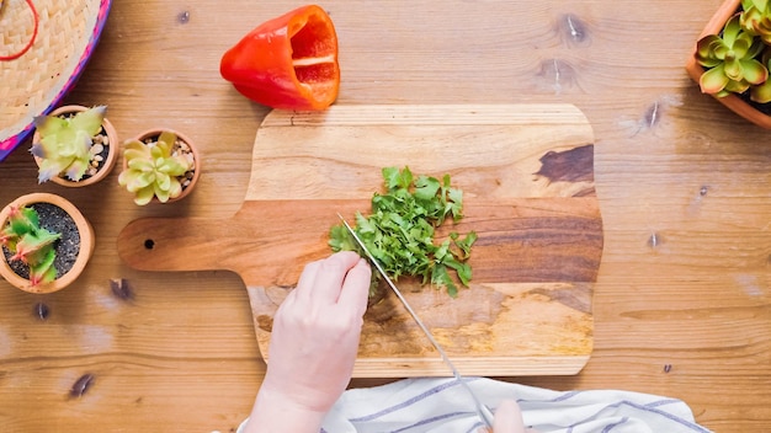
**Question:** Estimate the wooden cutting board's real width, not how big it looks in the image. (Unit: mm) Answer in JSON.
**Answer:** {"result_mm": 241}

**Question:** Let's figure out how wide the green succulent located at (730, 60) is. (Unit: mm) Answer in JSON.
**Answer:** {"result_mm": 73}

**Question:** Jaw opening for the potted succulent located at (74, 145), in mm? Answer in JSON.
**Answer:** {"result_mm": 72}

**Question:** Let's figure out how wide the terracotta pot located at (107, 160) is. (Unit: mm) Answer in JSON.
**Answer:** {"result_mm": 73}

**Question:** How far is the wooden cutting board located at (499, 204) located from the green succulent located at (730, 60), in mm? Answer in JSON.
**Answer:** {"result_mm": 235}

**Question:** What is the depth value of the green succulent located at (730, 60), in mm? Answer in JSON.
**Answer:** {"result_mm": 851}

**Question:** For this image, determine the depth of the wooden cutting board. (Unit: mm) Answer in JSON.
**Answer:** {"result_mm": 888}

